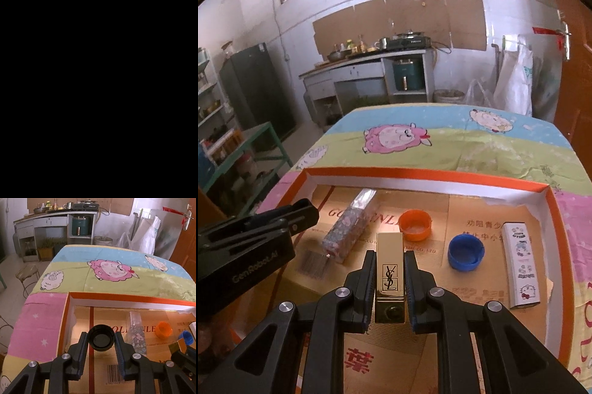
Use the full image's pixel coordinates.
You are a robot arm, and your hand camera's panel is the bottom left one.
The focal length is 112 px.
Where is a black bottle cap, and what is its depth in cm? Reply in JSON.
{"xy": [101, 338], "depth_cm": 12.3}
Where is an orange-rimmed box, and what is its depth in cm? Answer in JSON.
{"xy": [132, 298], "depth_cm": 17.6}
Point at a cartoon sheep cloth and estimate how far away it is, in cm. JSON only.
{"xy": [112, 270], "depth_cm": 27.6}
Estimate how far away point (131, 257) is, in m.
0.350
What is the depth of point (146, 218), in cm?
100.2
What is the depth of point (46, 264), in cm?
139.0
